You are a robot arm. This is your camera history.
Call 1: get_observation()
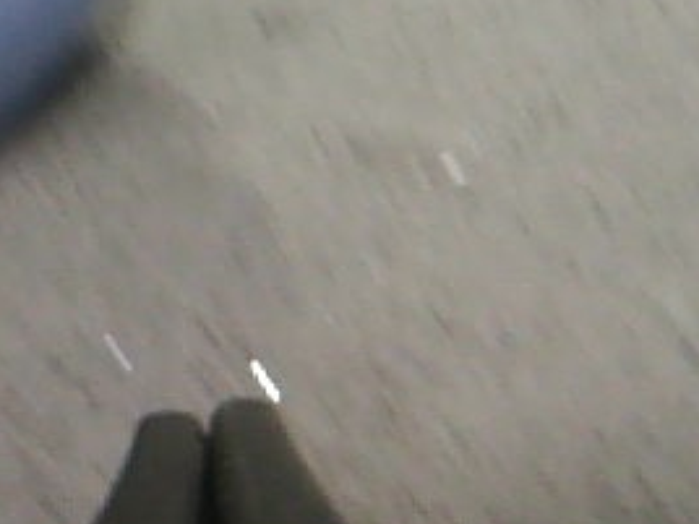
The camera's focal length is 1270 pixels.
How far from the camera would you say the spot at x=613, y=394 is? 18.4 cm
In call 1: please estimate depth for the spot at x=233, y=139 25.5 cm
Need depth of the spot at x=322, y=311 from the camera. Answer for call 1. 21.0 cm
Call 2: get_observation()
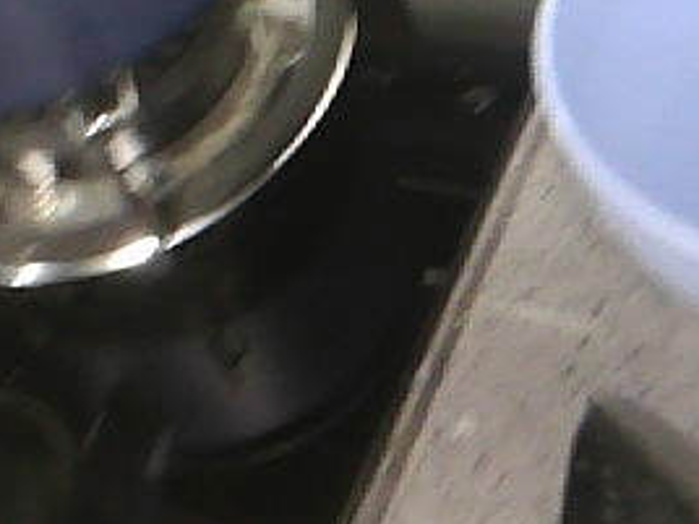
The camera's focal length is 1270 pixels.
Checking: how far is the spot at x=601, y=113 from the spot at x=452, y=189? 6.1 cm
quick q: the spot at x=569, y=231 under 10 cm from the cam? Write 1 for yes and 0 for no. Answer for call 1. 0
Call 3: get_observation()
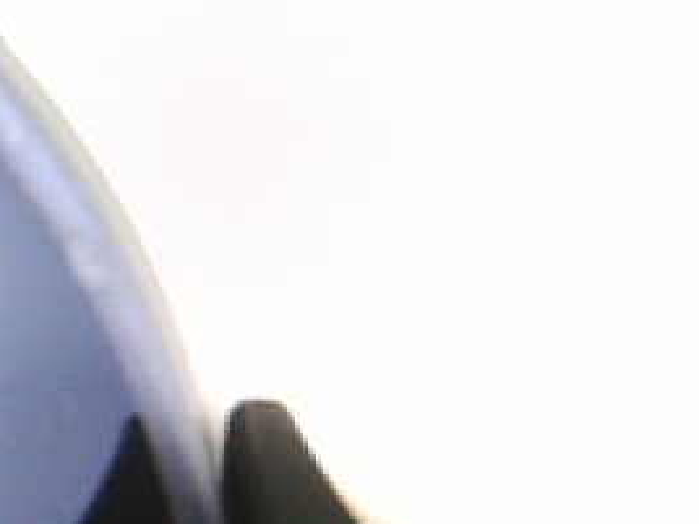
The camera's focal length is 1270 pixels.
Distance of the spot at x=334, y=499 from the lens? 9.6 cm
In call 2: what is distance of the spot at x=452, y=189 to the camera 37.8 cm
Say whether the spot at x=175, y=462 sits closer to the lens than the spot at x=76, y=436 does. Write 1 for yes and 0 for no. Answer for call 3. 1
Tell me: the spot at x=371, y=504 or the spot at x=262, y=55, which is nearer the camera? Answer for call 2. the spot at x=371, y=504
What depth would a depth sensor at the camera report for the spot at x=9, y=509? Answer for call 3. 14.0 cm
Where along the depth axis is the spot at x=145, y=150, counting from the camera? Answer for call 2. 39.0 cm
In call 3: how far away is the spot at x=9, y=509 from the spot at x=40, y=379 1.5 cm
